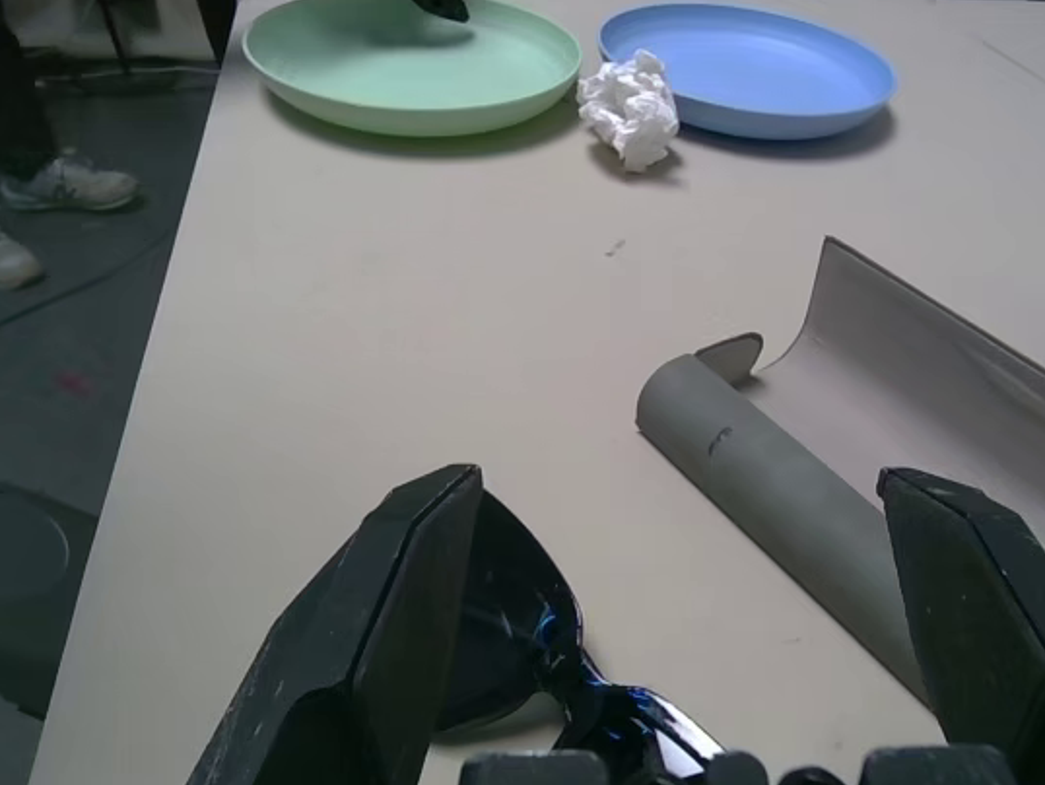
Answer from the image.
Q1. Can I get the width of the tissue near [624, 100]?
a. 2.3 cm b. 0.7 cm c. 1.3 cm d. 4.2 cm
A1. d.

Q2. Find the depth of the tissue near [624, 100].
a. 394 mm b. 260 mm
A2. a.

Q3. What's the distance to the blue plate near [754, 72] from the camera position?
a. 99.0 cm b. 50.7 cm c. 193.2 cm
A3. b.

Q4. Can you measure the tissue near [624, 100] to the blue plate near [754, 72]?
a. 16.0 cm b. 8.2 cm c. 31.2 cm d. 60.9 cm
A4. a.

